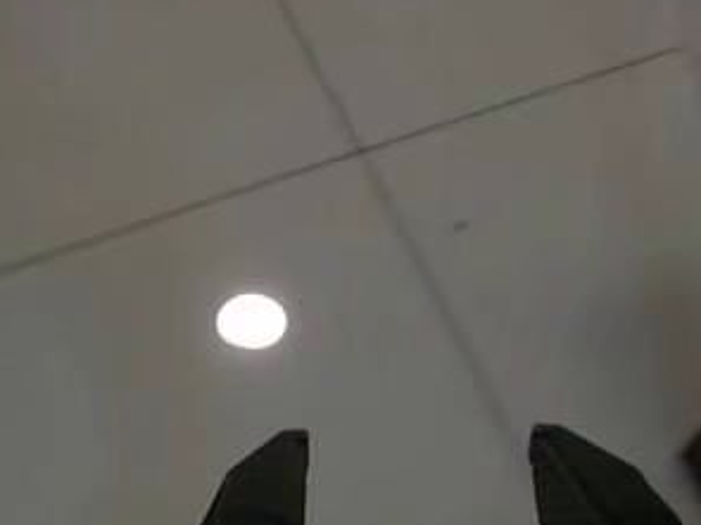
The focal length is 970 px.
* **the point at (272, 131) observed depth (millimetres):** 955
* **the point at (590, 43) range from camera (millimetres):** 1000
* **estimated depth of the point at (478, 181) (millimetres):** 913
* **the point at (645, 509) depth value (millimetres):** 90
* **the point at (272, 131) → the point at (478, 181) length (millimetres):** 209
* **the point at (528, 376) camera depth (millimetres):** 805
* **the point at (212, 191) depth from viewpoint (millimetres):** 918
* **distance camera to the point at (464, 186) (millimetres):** 911
